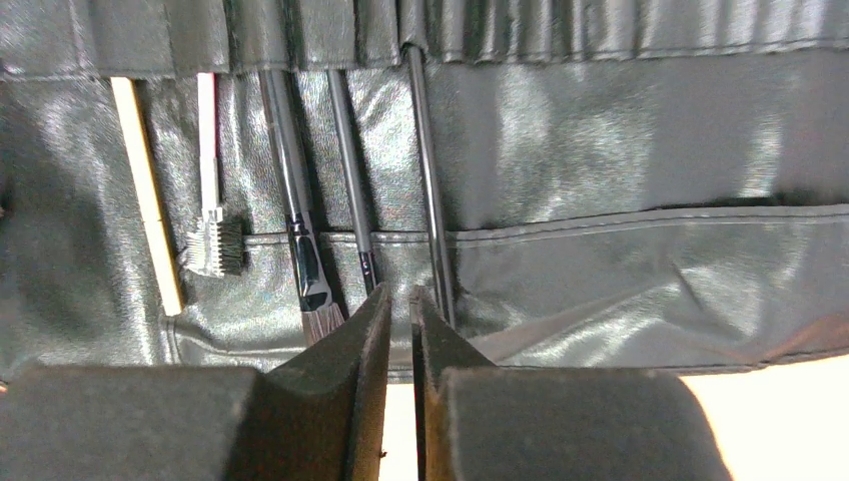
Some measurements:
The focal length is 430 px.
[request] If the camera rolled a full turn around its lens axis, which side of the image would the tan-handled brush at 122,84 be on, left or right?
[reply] left
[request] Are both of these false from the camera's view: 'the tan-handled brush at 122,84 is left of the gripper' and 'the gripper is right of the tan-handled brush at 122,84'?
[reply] no
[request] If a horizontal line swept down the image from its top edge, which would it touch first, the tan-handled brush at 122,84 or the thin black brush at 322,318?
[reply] the tan-handled brush
